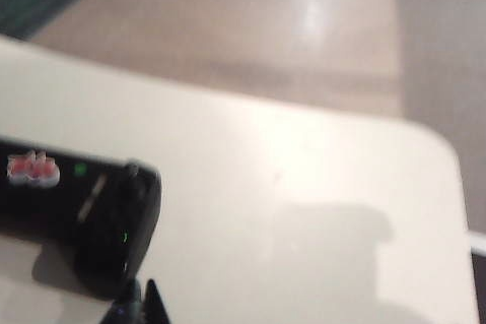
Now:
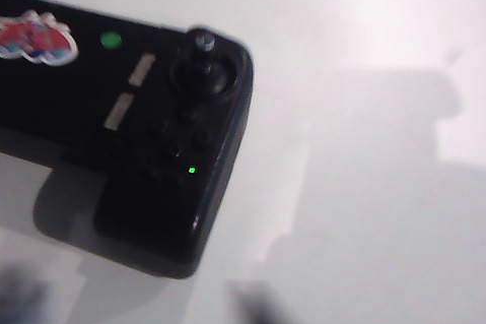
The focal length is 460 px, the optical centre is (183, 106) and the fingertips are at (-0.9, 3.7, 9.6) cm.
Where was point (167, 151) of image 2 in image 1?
[113, 227]
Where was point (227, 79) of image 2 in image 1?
[146, 188]
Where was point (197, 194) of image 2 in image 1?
[127, 248]
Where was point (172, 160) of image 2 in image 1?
[115, 232]
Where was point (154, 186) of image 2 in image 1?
[105, 245]
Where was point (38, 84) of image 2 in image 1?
[37, 193]
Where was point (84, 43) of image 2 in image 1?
[64, 168]
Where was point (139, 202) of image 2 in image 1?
[97, 253]
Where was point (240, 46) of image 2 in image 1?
[153, 172]
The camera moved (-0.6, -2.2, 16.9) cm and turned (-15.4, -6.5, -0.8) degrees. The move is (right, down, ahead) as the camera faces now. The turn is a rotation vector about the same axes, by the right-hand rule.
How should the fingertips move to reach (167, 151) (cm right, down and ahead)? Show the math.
In image 1: (113, 227)
Lens distortion: small
With the camera's turn undone = (113, 227) rotated by (15.4, 6.5, 0.8) degrees = (167, 99)
Disparity in y = 99 − 151 = -52 px
Pixels from centre = 99 − 106 = -7 px
Depth = (focal length × move down − pixels from centre × move ahead) ÷ disparity = (460 × (-2.2) − (-7) × 16.9) ÷ (-52) = (-1012 − (-118.3)) ÷ (-52) = -893.7 ÷ (-52) = 17.2 cm
Right of the camera = (x − centre x) × depth ÷ focal length = (167 − 183) × 17.2 ÷ 460 = -0.6 cm
Down from the camera = (y − centre y) × depth ÷ focal length = (151 − 106) × 17.2 ÷ 460 = 1.7 cm
Offset = (right, down, depth) − fingertips = (-0.6, 1.7, 17.2) − (-0.9, 3.7, 9.6) = (0.3, -2.0, 7.6) cm
Is that point where the fingertips would close? no
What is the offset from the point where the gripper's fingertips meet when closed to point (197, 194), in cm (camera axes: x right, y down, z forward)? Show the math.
In image 1: (127, 248)
Lens distortion: small
With the camera's turn undone = (127, 248) rotated by (15.4, 6.5, 0.8) degrees = (180, 119)
Disparity in y = 119 − 194 = -75 px
Pixels from centre = 119 − 106 = 13 px
Depth = (focal length × move down − pixels from centre × move ahead) ÷ disparity = (460 × (-2.2) − 13 × 16.9) ÷ (-75) = (-1012 − 219.7) ÷ (-75) = -1231.7 ÷ (-75) = 16.4 cm
Right of the camera = (x − centre x) × depth ÷ focal length = (197 − 183) × 16.4 ÷ 460 = 0.5 cm
Down from the camera = (y − centre y) × depth ÷ focal length = (194 − 106) × 16.4 ÷ 460 = 3.1 cm
Offset = (right, down, depth) − fingertips = (0.5, 3.1, 16.4) − (-0.9, 3.7, 9.6) = (1.4, -0.6, 6.8) cm
Is that point where the fingertips would close? no
